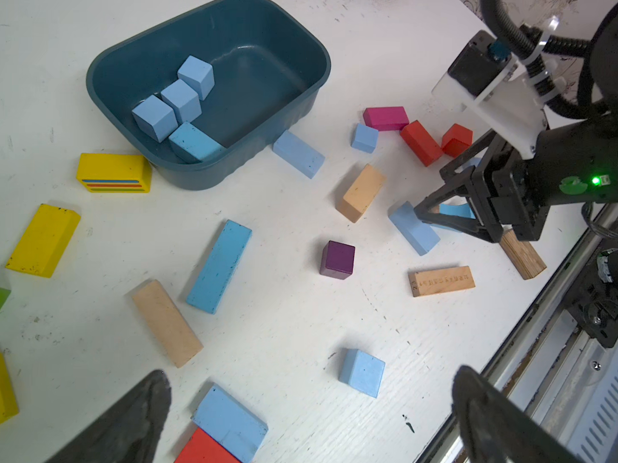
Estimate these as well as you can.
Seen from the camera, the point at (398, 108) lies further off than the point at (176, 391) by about 14.5 cm.
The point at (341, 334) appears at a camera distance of 30.2 cm.
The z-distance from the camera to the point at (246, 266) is 30.7 cm.
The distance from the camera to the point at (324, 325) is 30.2 cm.
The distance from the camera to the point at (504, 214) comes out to 22.8 cm.
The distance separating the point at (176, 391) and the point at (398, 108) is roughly 41.3 cm.
